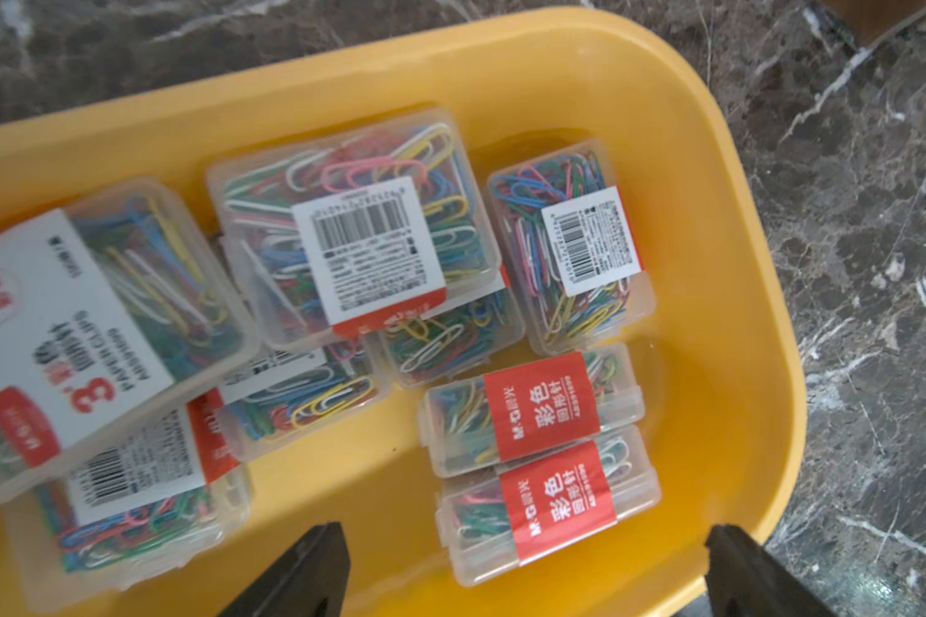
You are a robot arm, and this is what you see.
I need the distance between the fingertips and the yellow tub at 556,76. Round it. Looks like 13 cm.
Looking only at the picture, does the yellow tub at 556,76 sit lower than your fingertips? No.
